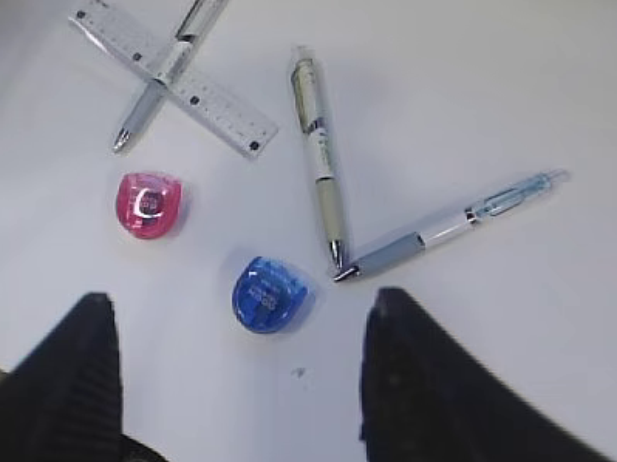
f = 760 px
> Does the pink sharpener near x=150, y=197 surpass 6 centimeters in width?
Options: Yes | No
No
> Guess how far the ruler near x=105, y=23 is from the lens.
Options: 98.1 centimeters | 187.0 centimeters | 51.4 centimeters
51.4 centimeters
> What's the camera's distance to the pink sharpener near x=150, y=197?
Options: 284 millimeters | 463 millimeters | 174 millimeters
463 millimeters
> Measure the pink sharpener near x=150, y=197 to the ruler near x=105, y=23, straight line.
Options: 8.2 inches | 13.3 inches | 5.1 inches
5.1 inches
